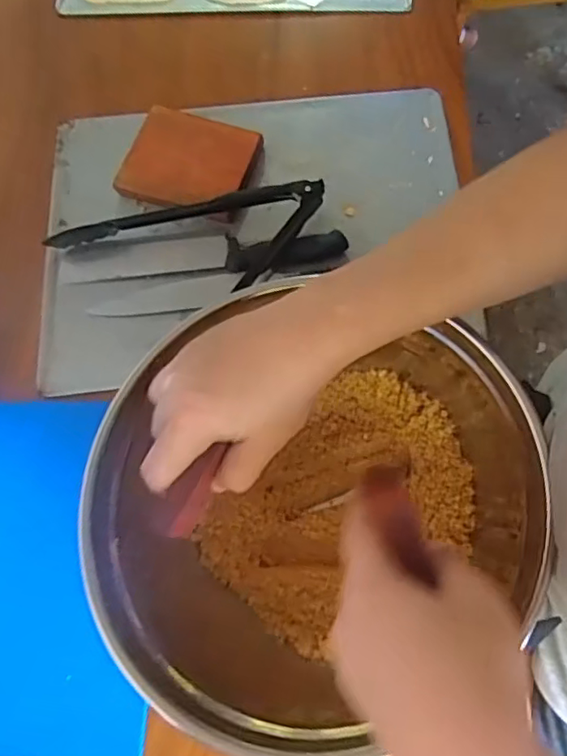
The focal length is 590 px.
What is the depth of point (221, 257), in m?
0.607
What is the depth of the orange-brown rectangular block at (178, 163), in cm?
65.3
